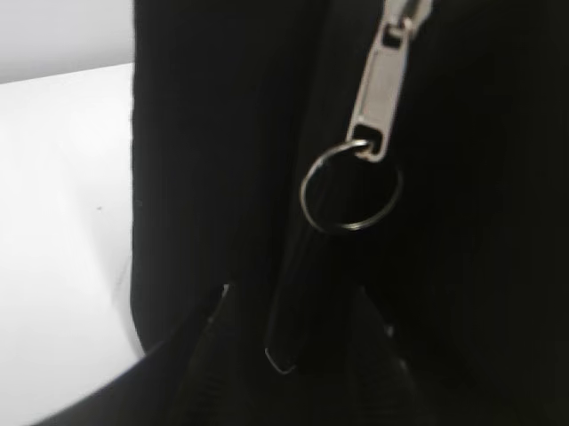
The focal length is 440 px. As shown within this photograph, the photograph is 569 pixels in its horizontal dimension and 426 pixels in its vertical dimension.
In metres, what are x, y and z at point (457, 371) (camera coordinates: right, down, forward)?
(0.031, 0.031, 0.078)

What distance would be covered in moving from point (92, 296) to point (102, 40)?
29.3 cm

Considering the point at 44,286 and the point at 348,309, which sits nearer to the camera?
the point at 348,309

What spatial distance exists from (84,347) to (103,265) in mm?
46

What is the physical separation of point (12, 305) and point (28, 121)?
6.67 inches

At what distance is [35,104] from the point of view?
13.40 inches

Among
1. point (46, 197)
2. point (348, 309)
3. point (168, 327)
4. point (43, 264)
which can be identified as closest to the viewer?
point (348, 309)

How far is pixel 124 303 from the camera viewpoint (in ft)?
0.689

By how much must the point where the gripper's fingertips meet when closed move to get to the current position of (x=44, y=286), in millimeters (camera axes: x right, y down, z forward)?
(-119, 7, 94)

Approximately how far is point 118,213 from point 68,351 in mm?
87

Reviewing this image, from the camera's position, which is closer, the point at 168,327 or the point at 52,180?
the point at 168,327

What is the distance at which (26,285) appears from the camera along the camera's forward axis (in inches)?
8.38

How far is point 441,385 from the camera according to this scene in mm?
72

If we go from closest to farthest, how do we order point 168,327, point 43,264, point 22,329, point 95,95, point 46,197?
1. point 168,327
2. point 22,329
3. point 43,264
4. point 46,197
5. point 95,95

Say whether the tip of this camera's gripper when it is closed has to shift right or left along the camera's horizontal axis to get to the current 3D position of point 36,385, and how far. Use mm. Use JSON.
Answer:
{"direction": "left", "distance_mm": 103}

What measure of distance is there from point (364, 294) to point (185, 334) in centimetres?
4.3

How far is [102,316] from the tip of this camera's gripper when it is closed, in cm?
12.2

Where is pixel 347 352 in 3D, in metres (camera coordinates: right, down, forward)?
(0.016, 0.040, 0.114)

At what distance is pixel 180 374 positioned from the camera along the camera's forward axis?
0.075 metres

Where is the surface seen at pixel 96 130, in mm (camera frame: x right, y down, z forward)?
(-136, -50, 319)

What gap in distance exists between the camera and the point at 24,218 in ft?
0.808

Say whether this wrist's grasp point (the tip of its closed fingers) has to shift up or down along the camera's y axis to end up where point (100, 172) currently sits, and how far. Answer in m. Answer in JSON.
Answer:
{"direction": "up", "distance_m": 0.052}

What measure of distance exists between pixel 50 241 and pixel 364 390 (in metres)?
0.199

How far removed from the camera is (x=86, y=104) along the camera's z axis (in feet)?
1.137

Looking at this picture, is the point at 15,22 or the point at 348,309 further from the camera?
the point at 15,22

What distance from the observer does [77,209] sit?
0.255 metres

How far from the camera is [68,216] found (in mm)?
250
